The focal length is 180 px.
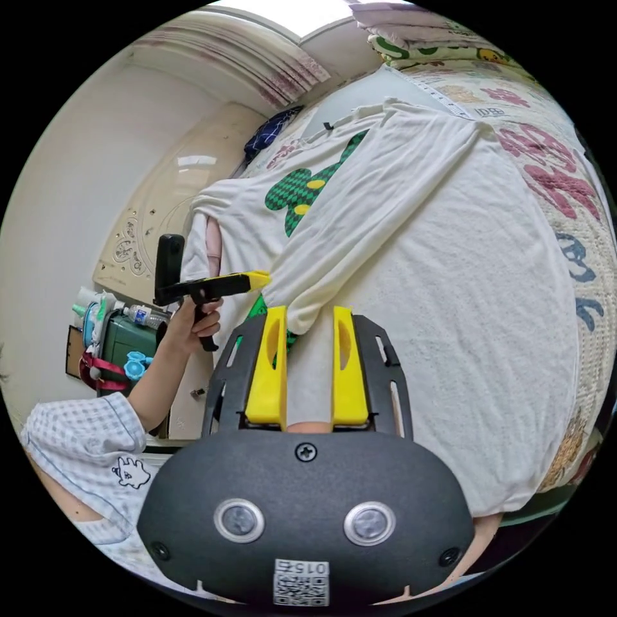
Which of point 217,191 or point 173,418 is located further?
point 173,418

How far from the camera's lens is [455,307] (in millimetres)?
149

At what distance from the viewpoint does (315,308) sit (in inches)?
10.33

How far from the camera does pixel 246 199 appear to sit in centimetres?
54.3

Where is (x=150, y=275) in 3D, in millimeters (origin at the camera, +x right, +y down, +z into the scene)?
(-1300, -320, 1169)

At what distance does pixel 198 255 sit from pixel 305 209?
16.67 inches

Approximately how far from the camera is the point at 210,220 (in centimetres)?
60.1

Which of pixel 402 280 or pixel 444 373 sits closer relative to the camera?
pixel 444 373

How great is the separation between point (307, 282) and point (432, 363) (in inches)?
8.46

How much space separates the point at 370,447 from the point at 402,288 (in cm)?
19.3

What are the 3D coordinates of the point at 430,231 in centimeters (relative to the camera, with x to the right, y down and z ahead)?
(15.9, -10.5, 18.3)

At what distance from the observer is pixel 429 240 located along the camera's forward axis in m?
0.18

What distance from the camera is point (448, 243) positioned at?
16.5 cm

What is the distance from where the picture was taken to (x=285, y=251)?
360 millimetres

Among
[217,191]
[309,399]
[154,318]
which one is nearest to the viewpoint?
[309,399]

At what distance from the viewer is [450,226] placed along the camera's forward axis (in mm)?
165

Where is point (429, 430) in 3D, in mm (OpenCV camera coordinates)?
(124, 117, 133)

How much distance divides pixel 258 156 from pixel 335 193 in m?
1.55

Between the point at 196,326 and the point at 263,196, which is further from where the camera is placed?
the point at 263,196

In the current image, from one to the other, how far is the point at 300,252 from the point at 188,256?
0.50m

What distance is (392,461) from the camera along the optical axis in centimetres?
3.9

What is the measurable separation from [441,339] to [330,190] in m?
0.34

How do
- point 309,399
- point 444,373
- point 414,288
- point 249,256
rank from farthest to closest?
point 249,256 > point 309,399 > point 414,288 > point 444,373
